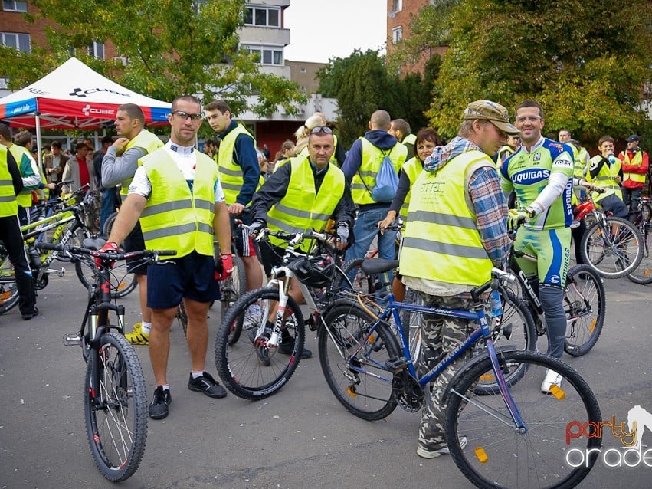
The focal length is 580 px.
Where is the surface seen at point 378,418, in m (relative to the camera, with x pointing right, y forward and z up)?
(0.35, 3.87, -1.17)

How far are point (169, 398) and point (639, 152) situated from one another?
1086 centimetres

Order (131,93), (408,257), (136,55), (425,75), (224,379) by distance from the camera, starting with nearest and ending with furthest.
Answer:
(408,257), (224,379), (131,93), (136,55), (425,75)

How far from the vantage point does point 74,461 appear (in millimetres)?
3457

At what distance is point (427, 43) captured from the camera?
100 ft

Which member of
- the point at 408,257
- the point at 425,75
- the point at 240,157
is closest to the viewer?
the point at 408,257

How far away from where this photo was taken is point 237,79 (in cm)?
1781

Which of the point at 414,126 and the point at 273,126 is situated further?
the point at 273,126

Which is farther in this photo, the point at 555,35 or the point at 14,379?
the point at 555,35

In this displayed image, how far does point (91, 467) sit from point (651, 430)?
3533 millimetres

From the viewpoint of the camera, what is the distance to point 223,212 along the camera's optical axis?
422cm

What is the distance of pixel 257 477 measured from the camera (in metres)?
3.27

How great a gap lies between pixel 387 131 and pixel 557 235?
2801 mm

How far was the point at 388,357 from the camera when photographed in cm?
355

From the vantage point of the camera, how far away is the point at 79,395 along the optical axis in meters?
4.41

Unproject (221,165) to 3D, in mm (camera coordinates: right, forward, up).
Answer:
(-1065, 5878, 805)

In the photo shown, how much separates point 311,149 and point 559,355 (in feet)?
8.38

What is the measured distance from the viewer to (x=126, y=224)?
3659 mm

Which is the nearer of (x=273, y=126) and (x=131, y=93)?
(x=131, y=93)

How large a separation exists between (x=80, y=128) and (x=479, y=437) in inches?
538

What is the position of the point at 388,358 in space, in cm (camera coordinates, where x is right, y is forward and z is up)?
(38, 357, -70)

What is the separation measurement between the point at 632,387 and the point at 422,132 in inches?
119

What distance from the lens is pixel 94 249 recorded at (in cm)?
347
